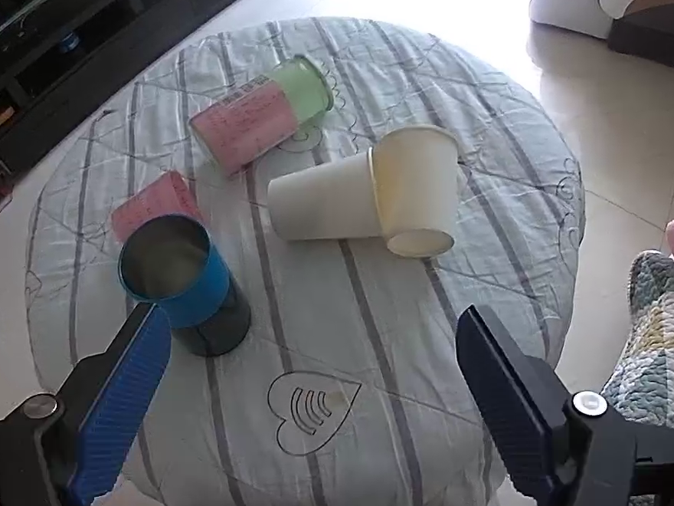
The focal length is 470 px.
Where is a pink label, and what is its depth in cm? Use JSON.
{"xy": [263, 114], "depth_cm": 42.6}
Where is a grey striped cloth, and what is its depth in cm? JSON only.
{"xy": [397, 356], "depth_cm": 32.3}
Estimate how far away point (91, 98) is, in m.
1.681
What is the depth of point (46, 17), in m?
1.539
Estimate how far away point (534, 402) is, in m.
0.077
